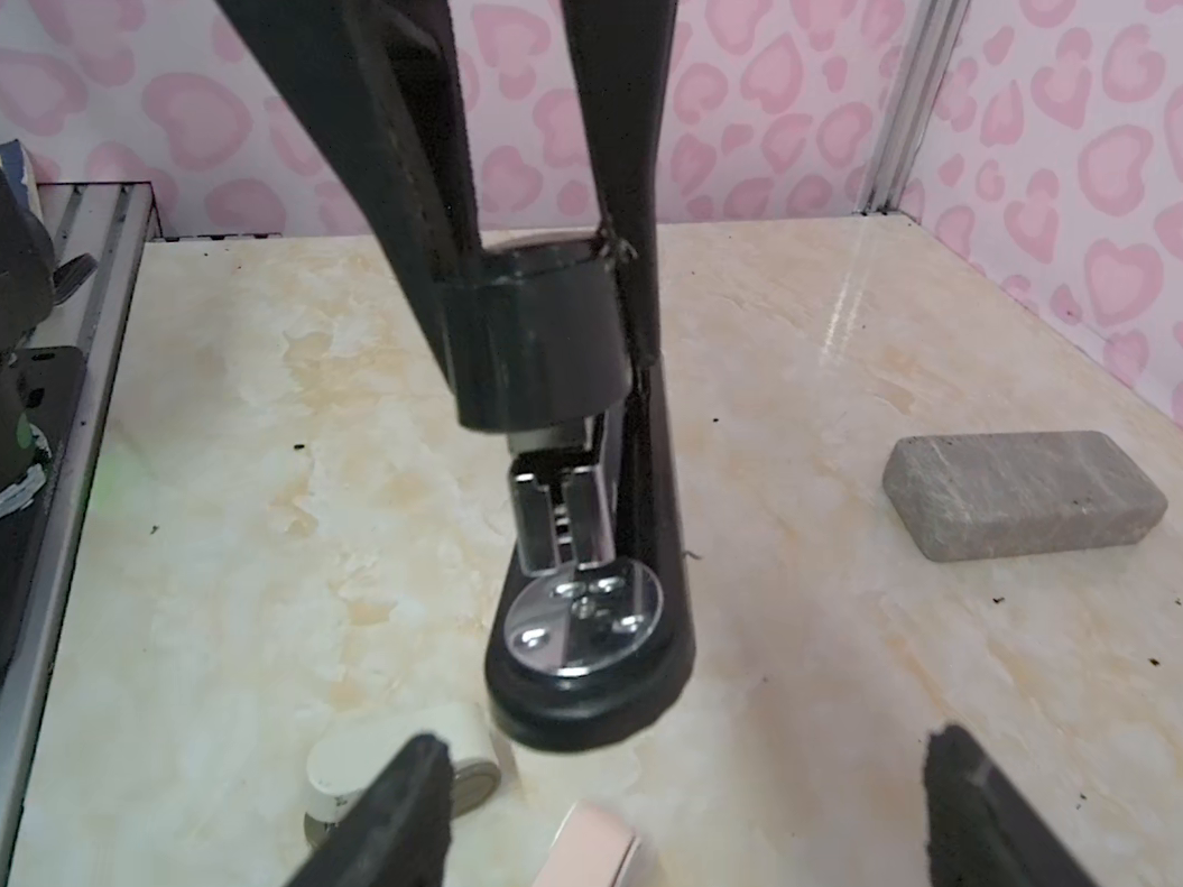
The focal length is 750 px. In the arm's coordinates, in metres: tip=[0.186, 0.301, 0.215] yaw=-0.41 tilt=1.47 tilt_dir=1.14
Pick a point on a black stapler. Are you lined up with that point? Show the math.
Black stapler: pixel (587, 656)
Going straight down, the gripper lands: below the picture
Gap right in the picture ≈ -0.012 m
Gap up in the picture ≈ 0.023 m
Picture right, in the arm's axes = (cos(yaw), sin(yaw)) = (cos(-0.41), sin(-0.41)) = (0.917, -0.399)
Picture up, in the arm's axes = (-sin(yaw), cos(yaw)) = (0.399, 0.917)
Move = gap right · picture right + gap up · picture up = -0.012 · (0.917, -0.399) + 0.023 · (0.399, 0.917) = (-0.002, 0.026) m
Target = tip + move = (0.186, 0.301) + (-0.002, 0.026) = (0.184, 0.327) m
Length of the move = √((-0.002)² + 0.026²) = 0.026 m
Lined up (within 0.02 m)? 0.026 ≥ 0.02, so no
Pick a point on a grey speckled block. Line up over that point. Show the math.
Grey speckled block: pixel (1024, 493)
Going straight down, the gripper lands: below the picture
Gap right in the picture ≈ 0.232 m
Gap up in the picture ≈ 0.267 m
Picture right, in the arm's axes = (cos(yaw), sin(yaw)) = (cos(-0.41), sin(-0.41)) = (0.917, -0.399)
Picture up, in the arm's axes = (-sin(yaw), cos(yaw)) = (0.399, 0.917)
Move = gap right · picture right + gap up · picture up = 0.232 · (0.917, -0.399) + 0.267 · (0.399, 0.917) = (0.319, 0.152) m
Target = tip + move = (0.186, 0.301) + (0.319, 0.152) = (0.505, 0.453) m
Length of the move = √(0.319² + 0.152²) = 0.353 m
Lined up before the move (within 0.02 m)? 0.353 ≥ 0.02, so no
